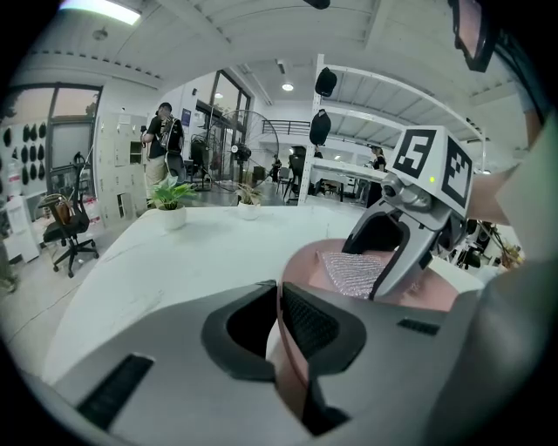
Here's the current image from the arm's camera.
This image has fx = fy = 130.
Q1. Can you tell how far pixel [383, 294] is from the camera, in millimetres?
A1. about 99 mm

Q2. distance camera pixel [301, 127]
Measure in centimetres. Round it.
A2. about 372 cm

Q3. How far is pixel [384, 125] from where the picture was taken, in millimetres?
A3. about 727 mm

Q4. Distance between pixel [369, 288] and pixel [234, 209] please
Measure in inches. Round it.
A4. about 15 in

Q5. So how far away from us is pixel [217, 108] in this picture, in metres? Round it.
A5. about 3.44 m

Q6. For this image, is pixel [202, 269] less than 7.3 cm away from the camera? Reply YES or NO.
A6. NO

